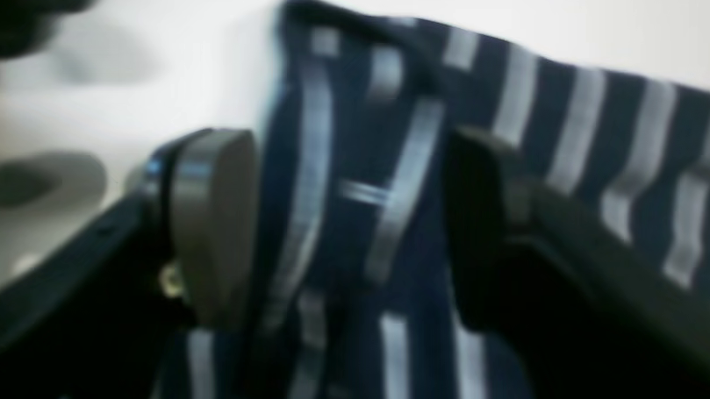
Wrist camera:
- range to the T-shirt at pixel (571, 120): 217 millimetres.
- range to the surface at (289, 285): 197 millimetres.
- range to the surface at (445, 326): 203 millimetres.
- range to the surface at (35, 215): 194 millimetres.
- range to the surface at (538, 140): 216 millimetres.
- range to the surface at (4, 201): 194 millimetres.
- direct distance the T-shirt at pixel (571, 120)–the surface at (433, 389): 132 millimetres.
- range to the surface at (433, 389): 201 millimetres.
